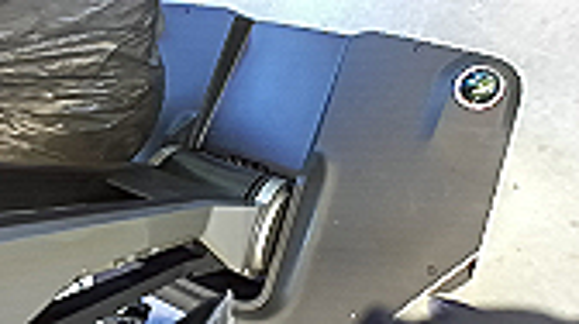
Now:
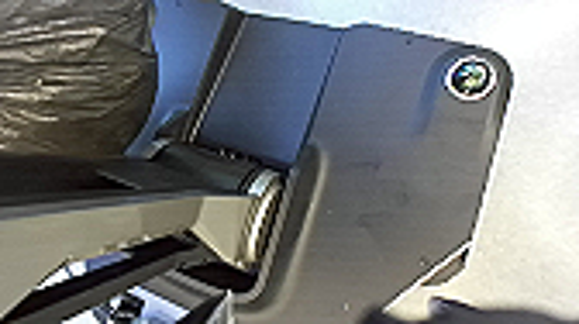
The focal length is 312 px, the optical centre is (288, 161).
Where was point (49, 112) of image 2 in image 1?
[60, 123]
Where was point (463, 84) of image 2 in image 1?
[470, 94]
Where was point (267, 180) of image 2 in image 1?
[274, 189]
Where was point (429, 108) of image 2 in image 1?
[436, 117]
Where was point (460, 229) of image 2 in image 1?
[467, 239]
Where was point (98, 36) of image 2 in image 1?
[109, 50]
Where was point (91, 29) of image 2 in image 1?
[102, 43]
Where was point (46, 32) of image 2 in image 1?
[59, 45]
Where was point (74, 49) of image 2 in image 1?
[86, 64]
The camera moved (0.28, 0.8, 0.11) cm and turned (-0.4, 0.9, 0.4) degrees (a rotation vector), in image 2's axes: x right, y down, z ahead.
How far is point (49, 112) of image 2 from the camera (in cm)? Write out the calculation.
In image 1: (60, 123)
Lens distortion: small
Without the rotation = (60, 123) rotated by (0.4, -0.9, -0.4) degrees = (52, 122)
Shift in y = 122 − 112 = 10 px
Pixels from centre = 122 − 161 = -39 px
Depth = (focal length × move down − pixels from centre × move ahead) / shift = (312 × 0.8 − (-39) × 0.11) / 10 = (249.6 − (-4.29)) / 10 = 253.89 / 10 = 25.4 cm
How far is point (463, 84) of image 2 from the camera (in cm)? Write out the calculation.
In image 1: (470, 94)
Lens distortion: small
Without the rotation = (470, 94) rotated by (0.4, -0.9, -0.4) degrees = (463, 91)
Shift in y = 91 − 84 = 7 px, too small to triangulate
Depth by eye ≈ 38.6 cm
